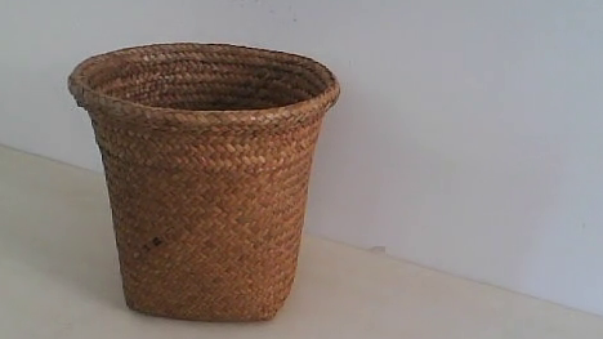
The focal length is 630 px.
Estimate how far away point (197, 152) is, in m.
0.540
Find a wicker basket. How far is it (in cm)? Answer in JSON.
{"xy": [206, 129], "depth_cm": 52.4}
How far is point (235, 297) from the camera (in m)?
0.641
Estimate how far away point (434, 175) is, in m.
0.706
